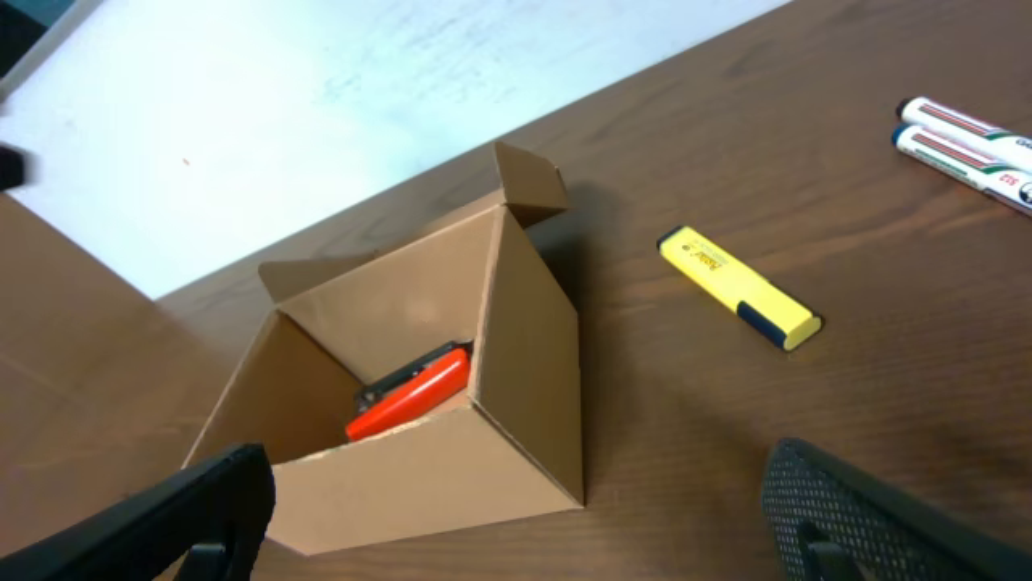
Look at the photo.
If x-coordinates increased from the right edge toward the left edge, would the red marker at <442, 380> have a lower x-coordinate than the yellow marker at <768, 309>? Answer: No.
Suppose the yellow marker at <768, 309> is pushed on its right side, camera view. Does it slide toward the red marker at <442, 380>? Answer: Yes.
